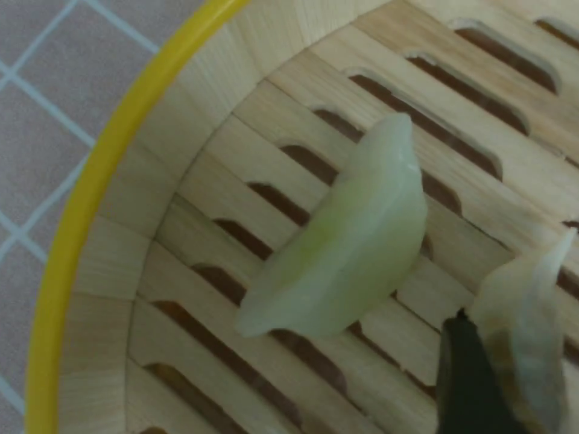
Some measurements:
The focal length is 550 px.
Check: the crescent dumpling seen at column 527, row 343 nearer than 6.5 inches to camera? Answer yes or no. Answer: Yes
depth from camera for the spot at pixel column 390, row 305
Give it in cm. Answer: 14.9
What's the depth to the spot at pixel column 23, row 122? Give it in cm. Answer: 20.9
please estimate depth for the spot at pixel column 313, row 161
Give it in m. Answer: 0.164
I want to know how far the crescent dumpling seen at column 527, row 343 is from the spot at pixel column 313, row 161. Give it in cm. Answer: 7.7
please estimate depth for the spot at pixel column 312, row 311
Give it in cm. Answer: 14.3
